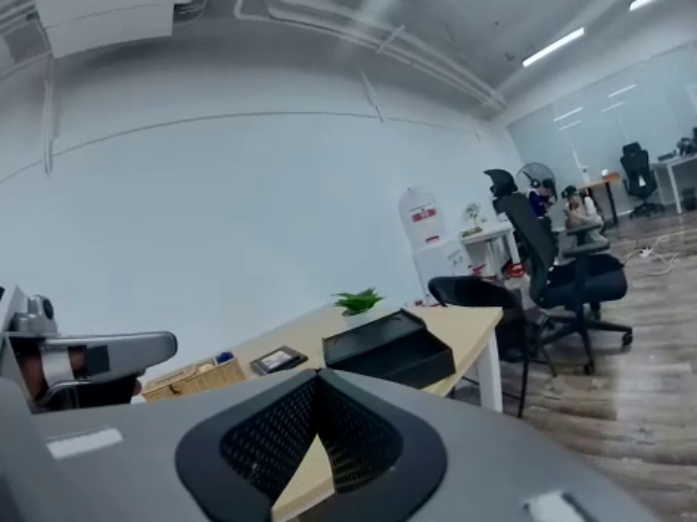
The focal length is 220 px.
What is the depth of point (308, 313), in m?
1.28
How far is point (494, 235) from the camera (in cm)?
179.4
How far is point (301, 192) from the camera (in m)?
1.41
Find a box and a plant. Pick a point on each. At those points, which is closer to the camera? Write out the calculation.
Box: at (392, 351), depth ≈ 46.5 cm
Plant: at (358, 301), depth ≈ 64.6 cm
Comparison: 46.5 < 64.6
Closer: box
